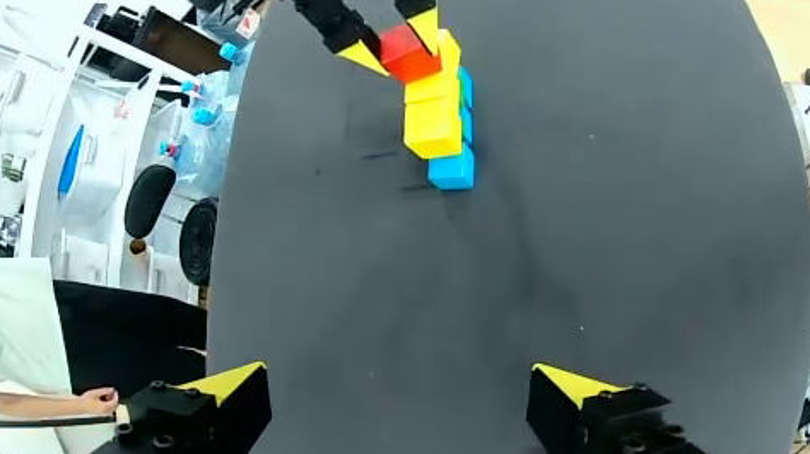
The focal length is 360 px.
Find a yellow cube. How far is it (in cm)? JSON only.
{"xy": [431, 132], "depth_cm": 22.4}
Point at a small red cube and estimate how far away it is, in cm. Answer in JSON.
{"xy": [404, 55], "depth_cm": 20.9}
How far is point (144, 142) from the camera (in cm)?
137.8
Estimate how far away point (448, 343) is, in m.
0.287
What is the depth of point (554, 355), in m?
0.246
